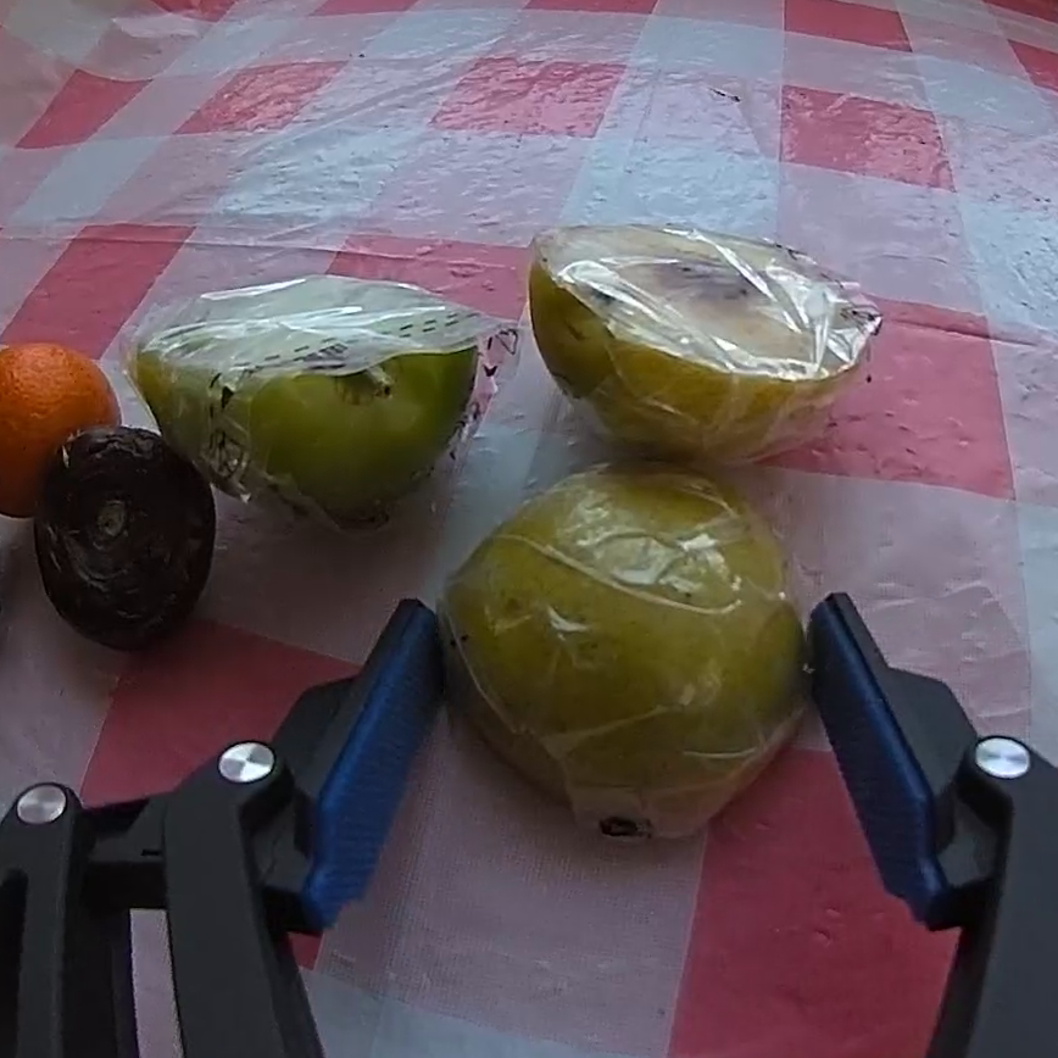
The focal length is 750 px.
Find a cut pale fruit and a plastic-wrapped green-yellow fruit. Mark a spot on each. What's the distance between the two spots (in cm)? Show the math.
Cut pale fruit: pixel (322, 394), depth ≈ 10.4 cm
Plastic-wrapped green-yellow fruit: pixel (627, 625), depth ≈ 10.0 cm
Difference in the image plane ≈ 5.5 cm
Depth difference = 10.4 - 10.0 = 0.4 cm
Distance = √(difference in the image plane² + depth difference²) = √(5.5² + 0.4²) = 5.5 cm
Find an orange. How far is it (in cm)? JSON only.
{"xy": [31, 394], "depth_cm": 11.5}
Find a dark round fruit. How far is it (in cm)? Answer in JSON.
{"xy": [126, 521], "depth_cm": 11.5}
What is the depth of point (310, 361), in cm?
10.3
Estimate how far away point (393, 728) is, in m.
0.09
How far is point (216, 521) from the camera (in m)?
0.13
